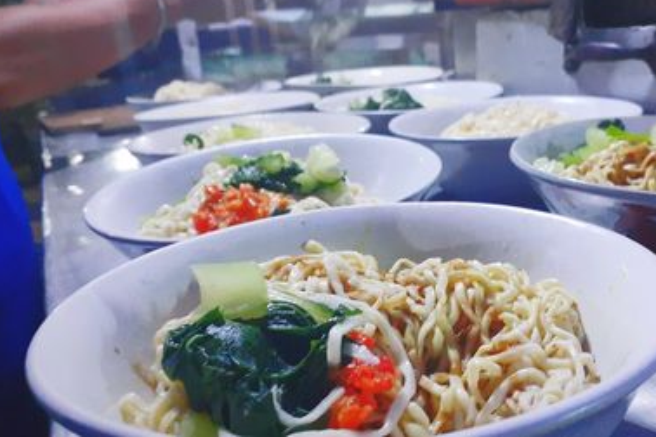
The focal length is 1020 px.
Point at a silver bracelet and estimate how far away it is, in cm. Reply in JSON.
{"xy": [160, 7], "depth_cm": 78.0}
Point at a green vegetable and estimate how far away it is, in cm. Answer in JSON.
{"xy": [290, 172], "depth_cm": 50.6}
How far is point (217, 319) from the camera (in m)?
0.334
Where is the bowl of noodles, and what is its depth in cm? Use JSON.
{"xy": [257, 186], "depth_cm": 50.1}
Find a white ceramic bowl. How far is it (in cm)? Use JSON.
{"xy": [184, 172], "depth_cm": 54.4}
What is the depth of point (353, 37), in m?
1.089
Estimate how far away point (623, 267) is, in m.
0.346
